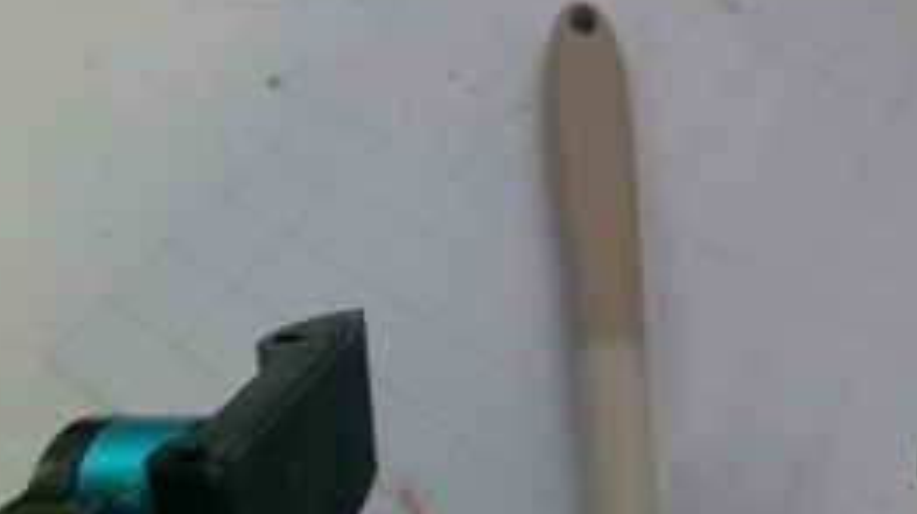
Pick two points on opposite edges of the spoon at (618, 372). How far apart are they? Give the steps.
Real size: about 1.7 cm
Edge pixels: (574, 376), (647, 370)
Size in pixels = sqrt((647 - 574)^2 + (376 - 370)^2) = 73 px
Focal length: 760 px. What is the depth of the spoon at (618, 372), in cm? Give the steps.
Distance from the camera = focal length * real size / size in pixels = 760 * 1.7 / 73 = 17.7 cm
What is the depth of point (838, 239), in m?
0.205
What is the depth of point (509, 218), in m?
0.205
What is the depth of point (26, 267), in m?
0.193
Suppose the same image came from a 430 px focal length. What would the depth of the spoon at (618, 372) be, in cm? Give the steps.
Distance from the camera = focal length * real size / size in pixels = 430 * 1.7 / 73 = 10.0 cm
